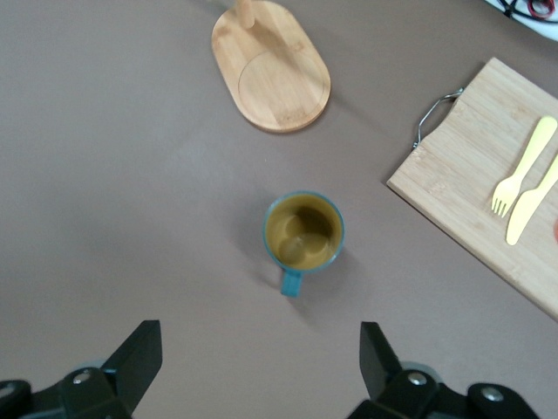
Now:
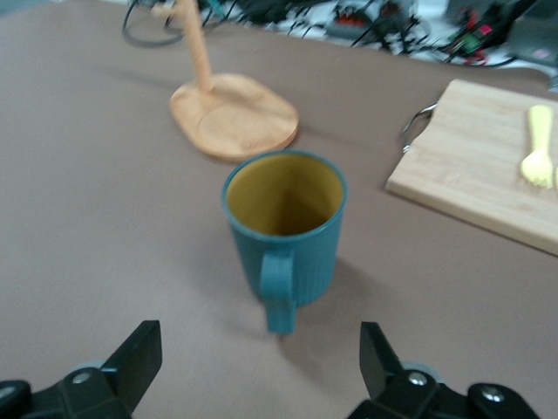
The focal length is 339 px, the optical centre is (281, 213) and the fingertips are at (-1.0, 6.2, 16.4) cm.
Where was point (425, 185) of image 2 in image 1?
[415, 191]
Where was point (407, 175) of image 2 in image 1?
[405, 179]
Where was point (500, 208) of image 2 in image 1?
[460, 223]
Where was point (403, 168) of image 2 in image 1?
[403, 170]
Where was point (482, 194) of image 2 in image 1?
[454, 208]
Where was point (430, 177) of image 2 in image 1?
[421, 184]
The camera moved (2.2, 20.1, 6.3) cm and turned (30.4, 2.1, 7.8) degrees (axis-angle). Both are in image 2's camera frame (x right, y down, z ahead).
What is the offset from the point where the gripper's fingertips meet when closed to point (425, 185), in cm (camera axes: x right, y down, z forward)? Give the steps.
In image 1: (415, 191)
Lens distortion: small
Without the rotation = (415, 191) rotated by (-30.4, -2.1, -7.8) degrees = (422, 361)
Parallax in y = 361 - 185 = 176 px
Pixels from centre = 361 - 213 = 148 px
Depth = (focal length * move down - pixels from centre * move ahead) / parallax = (339 * 20.1 - 148 * 6.3) / 176 = (6813.9 - 932.4) / 176 = 5881.5 / 176 = 33.4 cm
Right of the camera = (x - centre x) * depth / focal length = (425 - 281) * 33.4 / 339 = 14.2 cm
Down from the camera = (y - centre y) * depth / focal length = (185 - 213) * 33.4 / 339 = -2.8 cm
From the fingertips = (right, down, depth) - fingertips = (14.2, -2.8, 33.4) - (-1.0, 6.2, 16.4) = (15.2, -9.0, 17.0) cm
Between the fingers? no
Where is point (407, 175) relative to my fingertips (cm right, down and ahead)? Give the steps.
In image 1: (405, 179)
Lens distortion: small
Without the rotation = (405, 179) rotated by (-30.4, -2.1, -7.8) degrees = (407, 349)
Parallax in y = 349 - 175 = 174 px
Pixels from centre = 349 - 213 = 136 px
Depth = (focal length * move down - pixels from centre * move ahead) / parallax = (339 * 20.1 - 136 * 6.3) / 174 = (6813.9 - 856.8) / 174 = 5957.1 / 174 = 34.2 cm
Right of the camera = (x - centre x) * depth / focal length = (407 - 281) * 34.2 / 339 = 12.7 cm
Down from the camera = (y - centre y) * depth / focal length = (175 - 213) * 34.2 / 339 = -3.8 cm
From the fingertips = (right, down, depth) - fingertips = (12.7, -3.8, 34.2) - (-1.0, 6.2, 16.4) = (13.7, -10.0, 17.8) cm
Between the fingers? no
